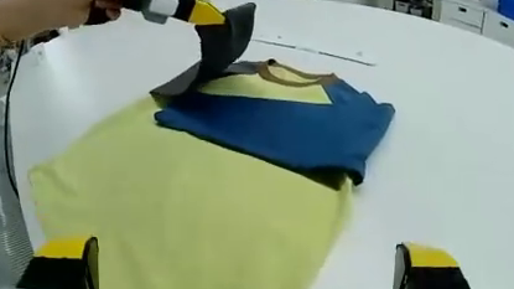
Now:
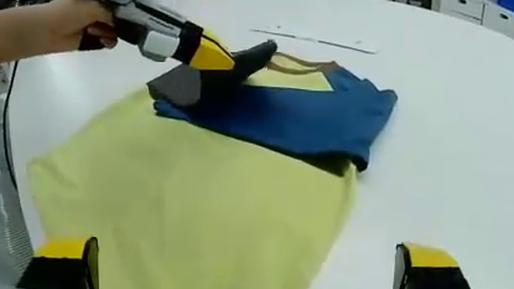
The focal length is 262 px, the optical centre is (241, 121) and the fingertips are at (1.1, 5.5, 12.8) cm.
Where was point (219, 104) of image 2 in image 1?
[220, 114]
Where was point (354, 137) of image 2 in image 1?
[351, 151]
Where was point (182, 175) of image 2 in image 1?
[182, 185]
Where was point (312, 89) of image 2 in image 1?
[311, 102]
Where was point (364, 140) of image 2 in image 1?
[361, 154]
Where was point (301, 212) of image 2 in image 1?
[297, 224]
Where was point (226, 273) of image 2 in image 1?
[223, 280]
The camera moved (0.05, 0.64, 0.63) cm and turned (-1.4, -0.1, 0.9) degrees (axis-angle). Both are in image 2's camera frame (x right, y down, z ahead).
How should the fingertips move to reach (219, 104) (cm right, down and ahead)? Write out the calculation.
Match in image 1: (220, 114)
Lens distortion: small
With the camera's turn undone = (220, 114) rotated by (1.4, 0.1, -0.9) degrees = (220, 108)
Parallax in y = 108 − 104 = 4 px, too small to triangulate
Depth ≈ 34.0 cm
Right of the camera = (x − centre x) × depth ÷ focal length = (219 − 241) × 34.0 ÷ 262 = -2.9 cm
Down from the camera = (y − centre y) × depth ÷ focal length = (104 − 121) × 34.0 ÷ 262 = -2.2 cm
From the fingertips = (right, down, depth) − fingertips = (-2.9, -2.2, 34.0) − (1.1, 5.5, 12.8) = (-4.0, -7.7, 21.2) cm
If I closed now, would that point be between the fingertips? no
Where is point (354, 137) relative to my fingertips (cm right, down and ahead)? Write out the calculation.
Match in image 1: (351, 151)
Lens distortion: small
With the camera's turn undone = (351, 151) rotated by (1.4, 0.1, -0.9) degrees = (352, 143)
Parallax in y = 143 − 137 = 6 px, too small to triangulate
Depth ≈ 24.7 cm
Right of the camera ≈ 11.5 cm
Down from the camera ≈ 1.5 cm
From the fingertips = (right, down, depth) − fingertips = (11.5, 1.5, 24.7) − (1.1, 5.5, 12.8) = (10.4, -4.0, 11.9) cm
If I closed now, would that point be between the fingertips? no
